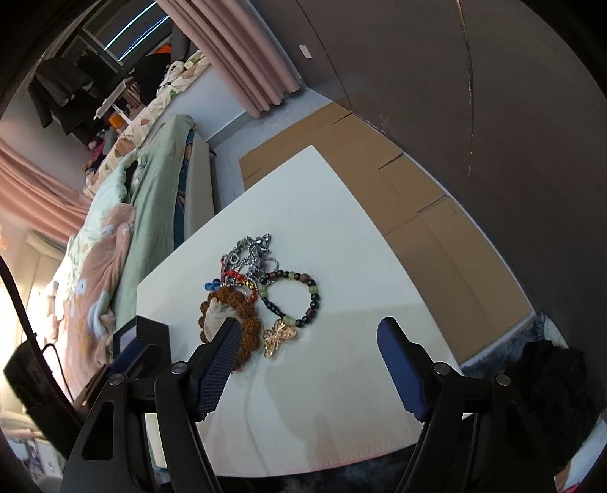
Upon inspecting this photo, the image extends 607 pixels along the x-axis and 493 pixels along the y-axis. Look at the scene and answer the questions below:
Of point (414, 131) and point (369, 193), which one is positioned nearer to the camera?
point (414, 131)

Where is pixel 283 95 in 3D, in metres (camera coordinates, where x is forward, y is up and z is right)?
(1.361, 1.183, -0.168)

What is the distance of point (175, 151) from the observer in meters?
0.88

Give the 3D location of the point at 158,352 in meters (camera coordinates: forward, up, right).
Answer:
(0.167, -0.081, -0.132)

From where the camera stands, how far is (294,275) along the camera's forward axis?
0.23 metres

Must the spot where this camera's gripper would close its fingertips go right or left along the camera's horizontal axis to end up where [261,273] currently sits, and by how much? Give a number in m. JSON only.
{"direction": "left", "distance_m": 0.052}

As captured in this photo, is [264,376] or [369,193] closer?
[264,376]

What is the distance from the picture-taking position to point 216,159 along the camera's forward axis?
145.0 centimetres

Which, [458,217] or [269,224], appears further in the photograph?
[458,217]

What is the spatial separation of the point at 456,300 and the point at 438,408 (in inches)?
23.12

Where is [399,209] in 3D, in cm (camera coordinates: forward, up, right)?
(69.6, 16.5, 29.7)

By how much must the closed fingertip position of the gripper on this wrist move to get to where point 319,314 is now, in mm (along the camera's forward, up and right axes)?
(80, -12, 10)

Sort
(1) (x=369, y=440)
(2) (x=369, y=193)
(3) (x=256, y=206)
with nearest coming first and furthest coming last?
1. (1) (x=369, y=440)
2. (3) (x=256, y=206)
3. (2) (x=369, y=193)

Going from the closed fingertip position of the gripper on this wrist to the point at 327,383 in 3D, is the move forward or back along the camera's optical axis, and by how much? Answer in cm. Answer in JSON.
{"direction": "forward", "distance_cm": 5.0}

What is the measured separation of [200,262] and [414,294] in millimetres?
287

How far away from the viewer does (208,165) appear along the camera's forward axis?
119.6 centimetres

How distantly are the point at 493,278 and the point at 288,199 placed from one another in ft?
1.90

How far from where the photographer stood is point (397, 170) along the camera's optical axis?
0.76 metres

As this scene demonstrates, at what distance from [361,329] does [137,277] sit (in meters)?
0.51

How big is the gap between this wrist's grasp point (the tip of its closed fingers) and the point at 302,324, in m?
0.08

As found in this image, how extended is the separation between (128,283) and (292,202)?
461 mm

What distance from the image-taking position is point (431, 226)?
2.055ft

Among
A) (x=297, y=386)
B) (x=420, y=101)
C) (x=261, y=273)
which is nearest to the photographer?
(x=297, y=386)

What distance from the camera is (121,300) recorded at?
0.43 meters

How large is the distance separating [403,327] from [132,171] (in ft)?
3.65

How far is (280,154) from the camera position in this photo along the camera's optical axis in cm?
111.0

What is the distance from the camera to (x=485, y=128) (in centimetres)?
31.1
